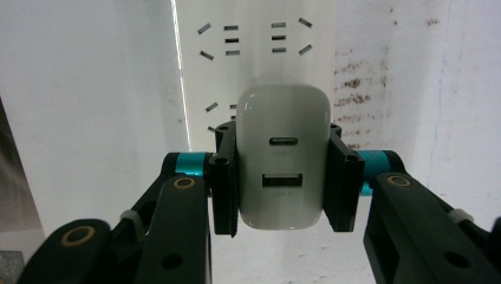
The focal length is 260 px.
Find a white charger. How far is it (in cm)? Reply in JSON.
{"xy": [282, 109], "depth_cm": 8.5}
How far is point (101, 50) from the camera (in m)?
0.166
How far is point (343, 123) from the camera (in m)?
0.179
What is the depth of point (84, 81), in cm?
17.2
